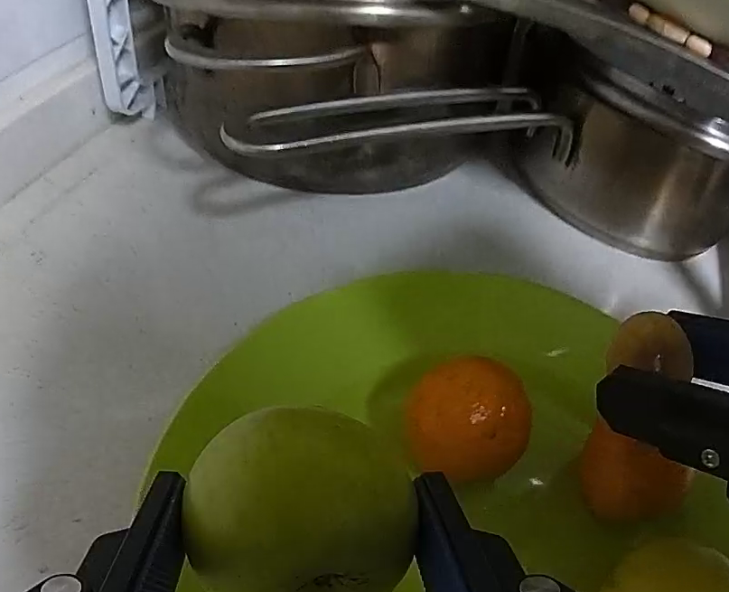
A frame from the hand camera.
| depth order the point at <108, 492> vs the point at <348, 143> - farther | the point at <348, 143> |
| distance camera to the point at <272, 53> | 220 mm |
| the point at <436, 562> camera depth | 92 mm |
